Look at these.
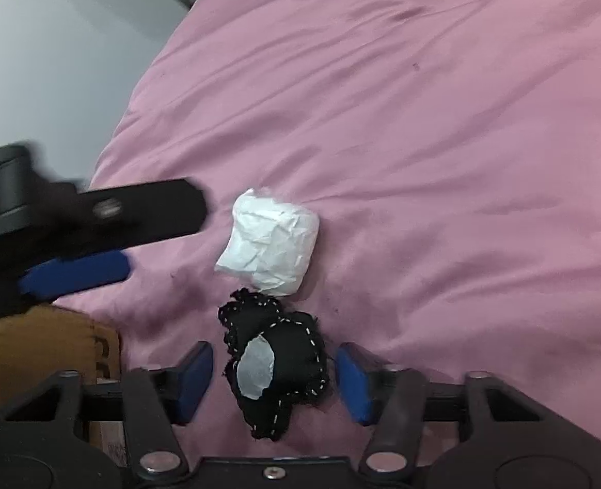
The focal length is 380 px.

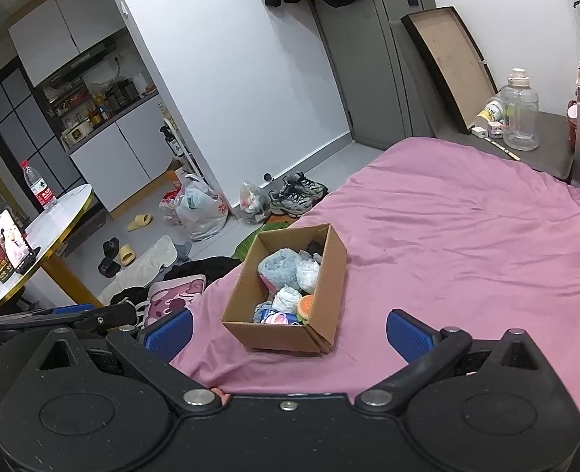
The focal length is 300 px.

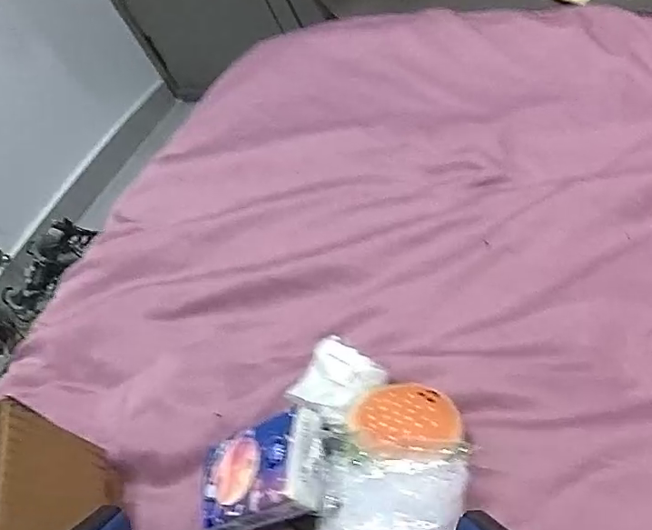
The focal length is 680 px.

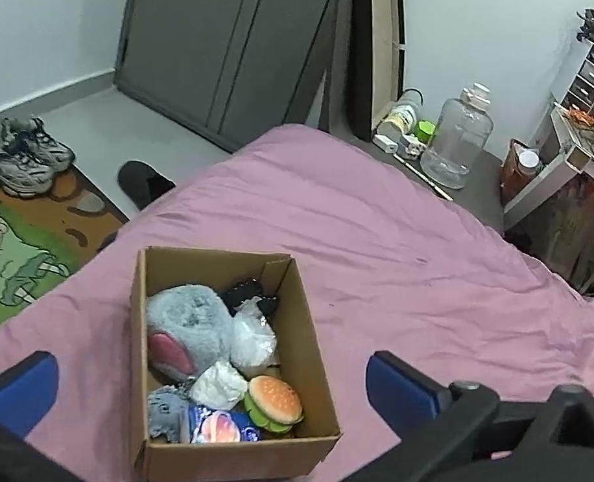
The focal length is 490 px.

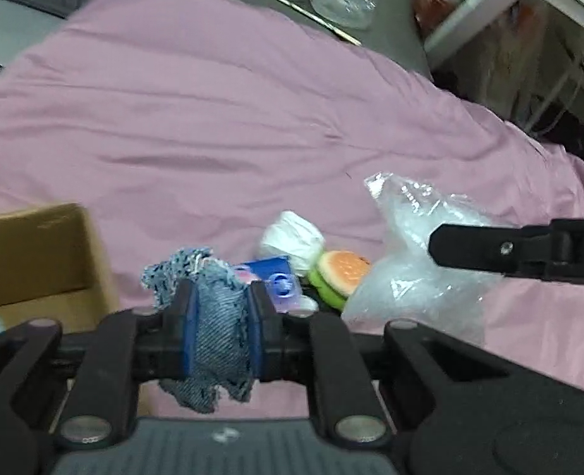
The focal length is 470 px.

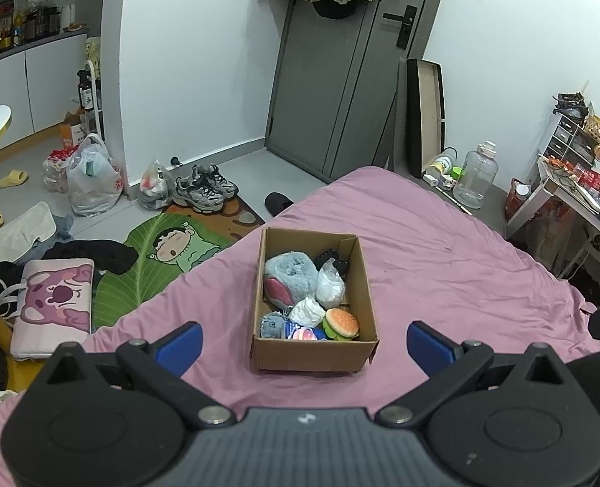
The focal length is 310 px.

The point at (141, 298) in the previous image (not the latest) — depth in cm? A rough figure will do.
32 cm
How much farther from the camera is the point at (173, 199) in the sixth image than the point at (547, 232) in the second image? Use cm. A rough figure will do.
89 cm
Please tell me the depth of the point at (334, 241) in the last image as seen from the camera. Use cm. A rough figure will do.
51 cm
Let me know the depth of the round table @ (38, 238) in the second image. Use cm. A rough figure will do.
69 cm
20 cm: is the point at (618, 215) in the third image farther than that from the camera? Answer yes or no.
yes
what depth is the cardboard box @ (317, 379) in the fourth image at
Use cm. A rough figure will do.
41 cm
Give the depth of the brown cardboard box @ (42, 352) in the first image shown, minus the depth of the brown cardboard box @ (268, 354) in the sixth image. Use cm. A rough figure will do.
-18 cm
